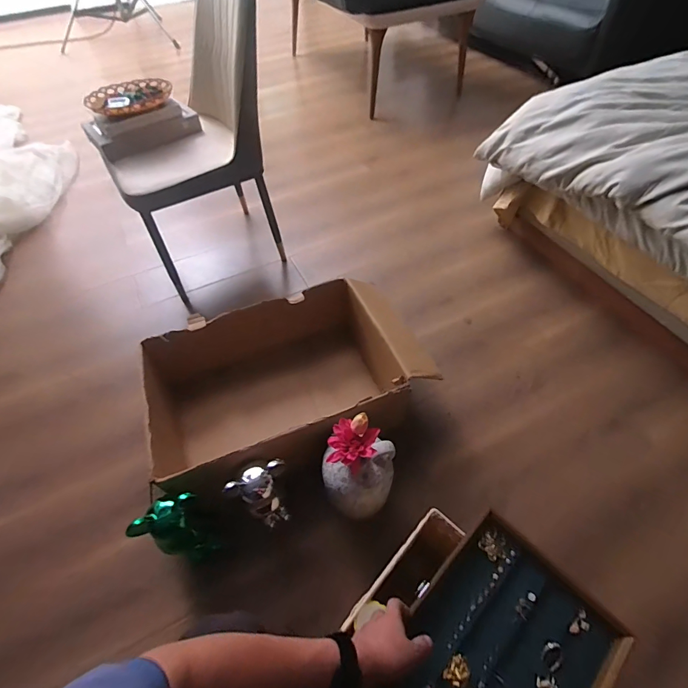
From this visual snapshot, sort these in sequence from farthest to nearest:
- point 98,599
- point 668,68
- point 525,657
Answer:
point 668,68
point 98,599
point 525,657

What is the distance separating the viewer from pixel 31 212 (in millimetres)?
1610

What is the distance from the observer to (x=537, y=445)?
3.610 ft

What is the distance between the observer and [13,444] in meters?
1.057

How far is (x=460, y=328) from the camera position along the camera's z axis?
51.10 inches

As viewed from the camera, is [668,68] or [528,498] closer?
[528,498]

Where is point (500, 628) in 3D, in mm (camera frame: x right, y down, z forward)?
(240, 435, 608)

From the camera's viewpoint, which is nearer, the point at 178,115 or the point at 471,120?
the point at 178,115

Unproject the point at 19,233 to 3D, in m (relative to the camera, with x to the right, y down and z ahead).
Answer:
(-1.406, -0.482, 1.579)

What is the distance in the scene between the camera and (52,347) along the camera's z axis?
122.0 centimetres

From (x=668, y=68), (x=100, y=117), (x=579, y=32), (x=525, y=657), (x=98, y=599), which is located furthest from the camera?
(x=579, y=32)

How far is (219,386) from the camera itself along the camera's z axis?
1.107 meters

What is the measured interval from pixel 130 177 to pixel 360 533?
3.856ft

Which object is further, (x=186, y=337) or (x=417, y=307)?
(x=417, y=307)

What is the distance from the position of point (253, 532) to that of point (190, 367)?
0.464 m

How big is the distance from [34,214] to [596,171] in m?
2.153

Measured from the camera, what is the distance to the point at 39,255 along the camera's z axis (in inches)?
58.13

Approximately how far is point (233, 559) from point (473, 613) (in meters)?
0.556

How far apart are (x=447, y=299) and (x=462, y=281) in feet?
0.334

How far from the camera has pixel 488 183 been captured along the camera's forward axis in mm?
1481

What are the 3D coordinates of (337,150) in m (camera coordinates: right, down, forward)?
(-0.035, -1.066, 2.044)

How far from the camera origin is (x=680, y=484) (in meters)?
1.086

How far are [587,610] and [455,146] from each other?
2135 mm
